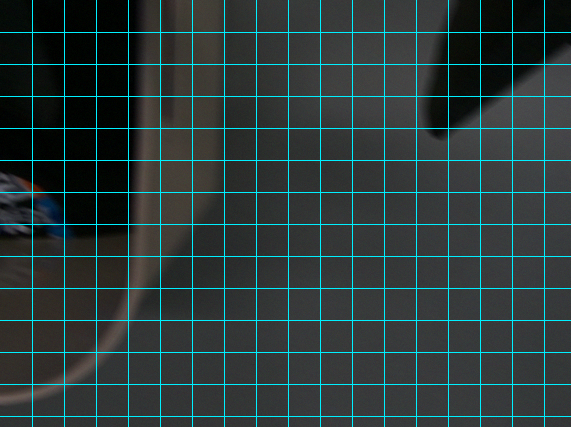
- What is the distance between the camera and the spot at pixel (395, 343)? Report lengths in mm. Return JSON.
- {"result_mm": 375}
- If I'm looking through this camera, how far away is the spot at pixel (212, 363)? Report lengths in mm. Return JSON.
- {"result_mm": 383}
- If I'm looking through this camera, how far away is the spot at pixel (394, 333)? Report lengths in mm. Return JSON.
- {"result_mm": 373}
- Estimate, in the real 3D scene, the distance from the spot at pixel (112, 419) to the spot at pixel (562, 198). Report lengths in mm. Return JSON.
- {"result_mm": 414}
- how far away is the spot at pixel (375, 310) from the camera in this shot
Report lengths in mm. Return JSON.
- {"result_mm": 369}
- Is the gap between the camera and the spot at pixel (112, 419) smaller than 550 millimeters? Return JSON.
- {"result": true}
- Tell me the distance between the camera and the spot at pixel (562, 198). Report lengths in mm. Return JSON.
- {"result_mm": 347}
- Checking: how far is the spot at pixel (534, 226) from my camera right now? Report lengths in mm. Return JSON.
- {"result_mm": 352}
